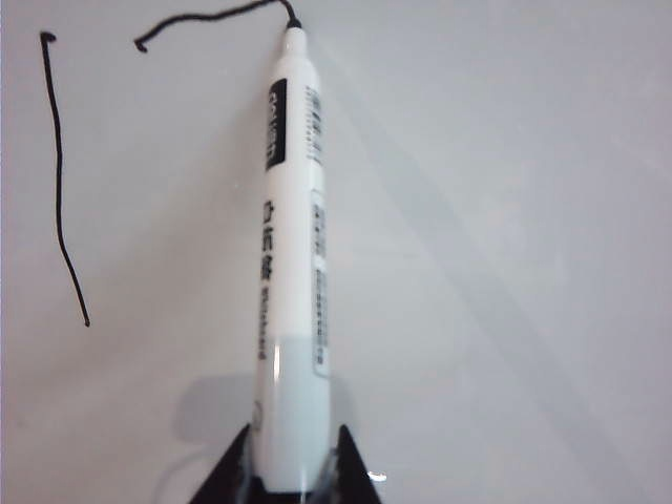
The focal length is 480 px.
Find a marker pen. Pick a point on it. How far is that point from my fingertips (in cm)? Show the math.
Where the fingertips would meet: pixel (297, 436), depth ≈ 9.6 cm
Marker pen: pixel (292, 263), depth ≈ 10.2 cm
Forward = object depth − fingertip depth = 10.2 − 9.6 = 0.6 cm
Right of the fingertips ≈ -0.2 cm
Down from the fingertips ≈ -3.4 cm
Distance = √(forward² + right² + down²) = √(0.6² + (-0.2)² + (-3.4)²) = 3.5 cm
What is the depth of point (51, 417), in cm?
25.1
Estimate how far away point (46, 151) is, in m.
0.18
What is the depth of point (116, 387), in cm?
23.3
